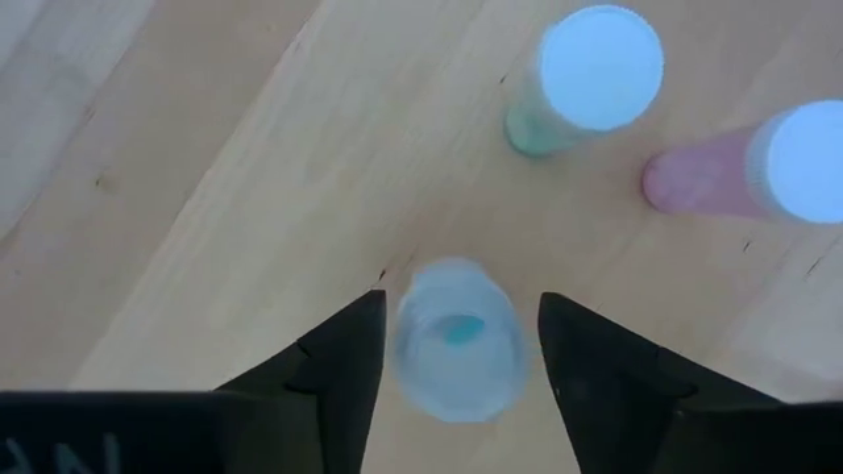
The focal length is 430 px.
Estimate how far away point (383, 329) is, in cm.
9.5
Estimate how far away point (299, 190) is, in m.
0.155
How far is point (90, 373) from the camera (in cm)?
16.1
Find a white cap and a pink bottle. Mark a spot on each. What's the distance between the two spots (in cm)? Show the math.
White cap: pixel (601, 54), depth ≈ 8.9 cm
Pink bottle: pixel (761, 171), depth ≈ 9.4 cm
Difference across the image ≈ 4.5 cm
Depth difference = 9.4 - 8.9 = 0.5 cm
Total distance = √(difference across the image² + depth difference²) = √(4.5² + 0.5²) = 4.5 cm
